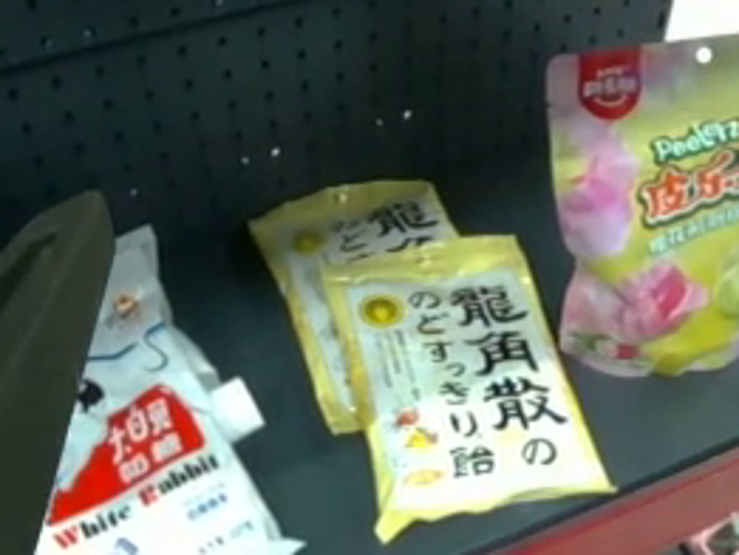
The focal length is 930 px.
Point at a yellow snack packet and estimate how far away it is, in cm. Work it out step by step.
Position in the image: (479, 434)
Endpoints: (358, 403), (557, 359)
Size in the image = √((557 − 358)² + (403 − 359)²) = 204 px
Real size ≈ 12.0 cm
Distance from the camera = focal length × real size ÷ size in the image = 930 × 12.0 ÷ 204 = 54.7 cm
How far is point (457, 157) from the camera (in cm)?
68.1
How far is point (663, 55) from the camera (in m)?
0.478
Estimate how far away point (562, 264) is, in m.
0.619
